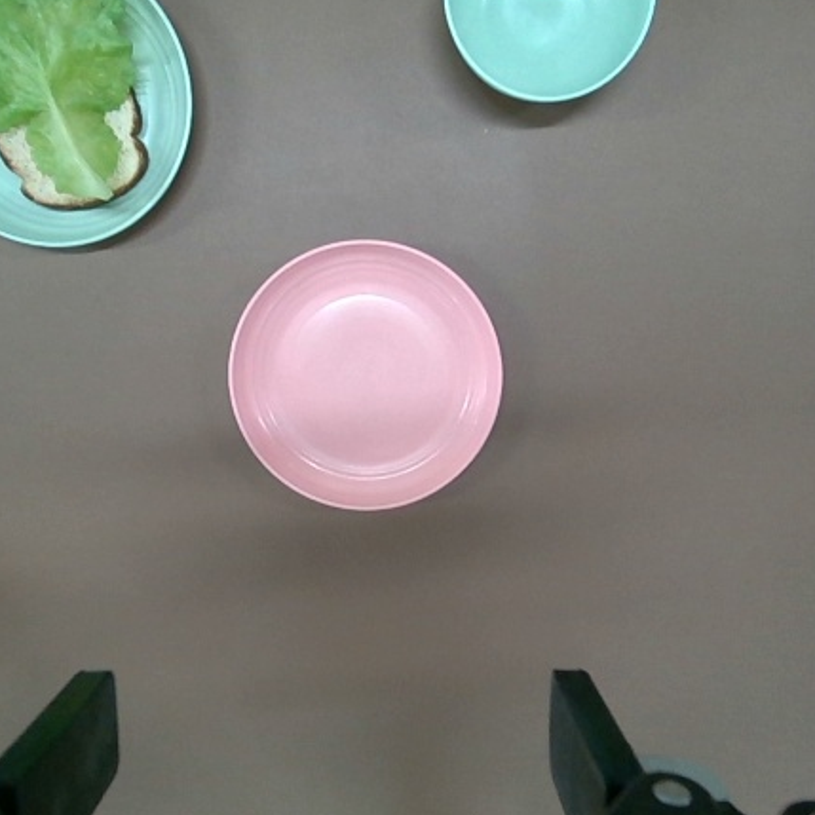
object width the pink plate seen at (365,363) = 0.198 m
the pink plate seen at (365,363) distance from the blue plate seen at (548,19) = 0.271 m
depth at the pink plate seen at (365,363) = 0.555 m
